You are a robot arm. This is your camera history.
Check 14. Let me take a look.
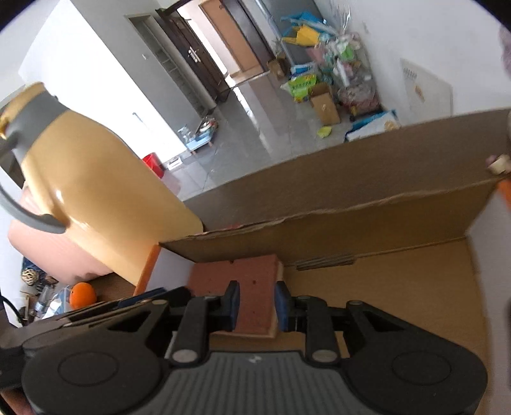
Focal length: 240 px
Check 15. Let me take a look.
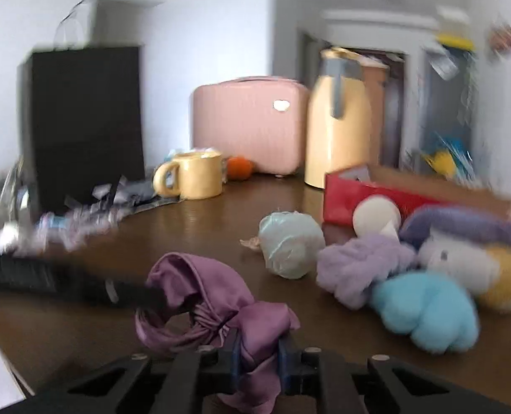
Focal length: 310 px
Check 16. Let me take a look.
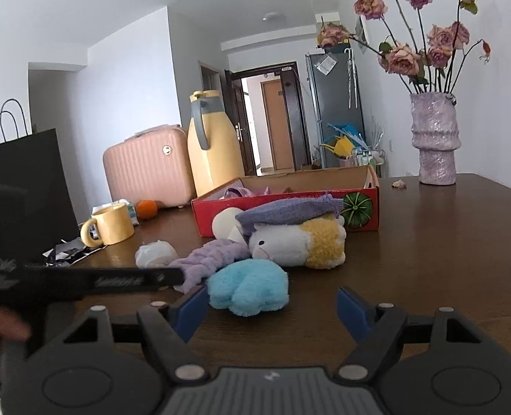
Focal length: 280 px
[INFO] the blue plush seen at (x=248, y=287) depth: 0.26 m
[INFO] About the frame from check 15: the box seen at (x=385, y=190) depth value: 0.40 m
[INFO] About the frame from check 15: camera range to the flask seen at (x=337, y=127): 0.62 m
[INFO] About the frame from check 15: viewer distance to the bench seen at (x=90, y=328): 0.22 m
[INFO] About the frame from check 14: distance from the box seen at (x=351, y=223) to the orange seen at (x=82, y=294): 0.46 m
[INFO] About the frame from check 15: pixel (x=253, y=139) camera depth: 0.75 m
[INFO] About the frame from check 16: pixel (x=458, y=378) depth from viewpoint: 0.04 m
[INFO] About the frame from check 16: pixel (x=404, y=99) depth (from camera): 1.39 m
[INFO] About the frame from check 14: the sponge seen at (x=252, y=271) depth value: 0.21 m
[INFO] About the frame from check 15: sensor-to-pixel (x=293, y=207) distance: 0.53 m
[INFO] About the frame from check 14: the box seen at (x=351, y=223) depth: 0.17 m
